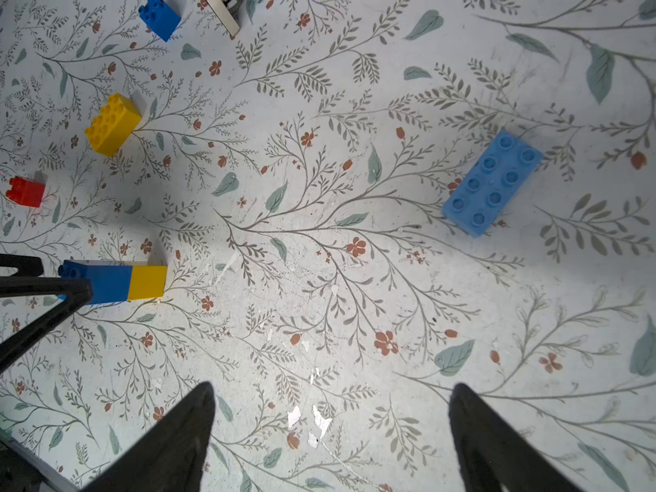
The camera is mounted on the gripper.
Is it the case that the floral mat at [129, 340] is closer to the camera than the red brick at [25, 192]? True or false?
True
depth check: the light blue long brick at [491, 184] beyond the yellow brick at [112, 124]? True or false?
False
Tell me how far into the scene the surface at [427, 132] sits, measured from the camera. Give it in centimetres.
22.2 centimeters
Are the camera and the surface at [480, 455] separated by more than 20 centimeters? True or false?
False
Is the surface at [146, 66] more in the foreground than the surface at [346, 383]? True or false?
False
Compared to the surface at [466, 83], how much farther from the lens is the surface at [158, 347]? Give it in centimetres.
8.6 centimeters
